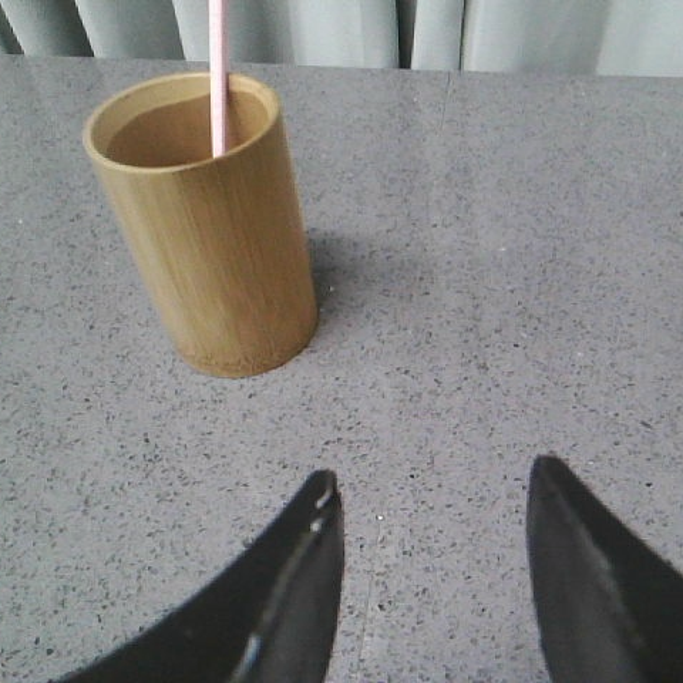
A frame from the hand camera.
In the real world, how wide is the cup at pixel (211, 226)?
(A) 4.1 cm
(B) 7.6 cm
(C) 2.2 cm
(B) 7.6 cm
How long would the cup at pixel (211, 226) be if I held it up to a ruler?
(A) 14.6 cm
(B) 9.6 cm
(A) 14.6 cm
